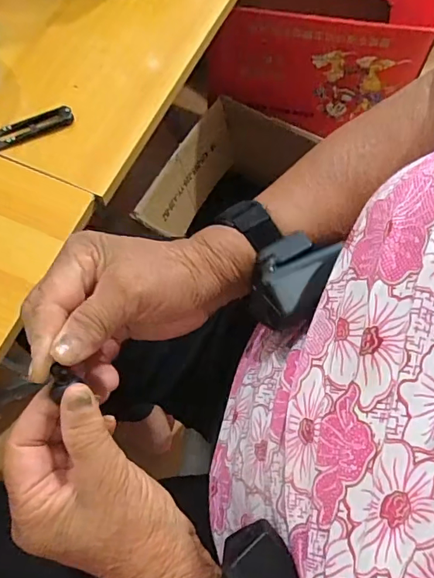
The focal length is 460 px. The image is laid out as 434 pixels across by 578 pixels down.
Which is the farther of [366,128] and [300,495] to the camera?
[366,128]

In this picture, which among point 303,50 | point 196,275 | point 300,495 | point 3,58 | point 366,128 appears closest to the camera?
point 300,495

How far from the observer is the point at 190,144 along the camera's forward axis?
85.4 centimetres

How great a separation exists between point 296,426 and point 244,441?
0.056 metres

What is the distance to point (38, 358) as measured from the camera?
23.8cm

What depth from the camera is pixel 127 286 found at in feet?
0.833

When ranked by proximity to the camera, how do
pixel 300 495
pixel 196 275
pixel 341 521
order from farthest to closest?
pixel 196 275 > pixel 300 495 > pixel 341 521

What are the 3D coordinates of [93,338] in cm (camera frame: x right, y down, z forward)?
(-6.6, 2.8, 24.6)

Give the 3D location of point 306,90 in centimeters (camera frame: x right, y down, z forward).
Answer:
(15.7, -34.2, 87.3)

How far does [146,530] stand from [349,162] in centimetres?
24.9

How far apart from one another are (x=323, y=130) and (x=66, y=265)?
0.785 metres

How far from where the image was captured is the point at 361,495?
176mm

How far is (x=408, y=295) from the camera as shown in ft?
0.645

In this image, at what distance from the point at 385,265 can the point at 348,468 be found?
0.089m

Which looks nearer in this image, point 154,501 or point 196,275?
point 154,501

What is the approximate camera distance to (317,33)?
30.39 inches

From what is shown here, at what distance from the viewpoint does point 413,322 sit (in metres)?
0.181

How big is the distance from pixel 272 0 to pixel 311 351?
993 millimetres

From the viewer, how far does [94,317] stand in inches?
9.71

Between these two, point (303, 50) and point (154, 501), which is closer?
point (154, 501)

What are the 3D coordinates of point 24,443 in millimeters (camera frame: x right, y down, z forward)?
(-103, 83, 237)

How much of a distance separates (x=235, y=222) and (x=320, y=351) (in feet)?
0.332

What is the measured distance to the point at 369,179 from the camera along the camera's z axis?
30.3 centimetres
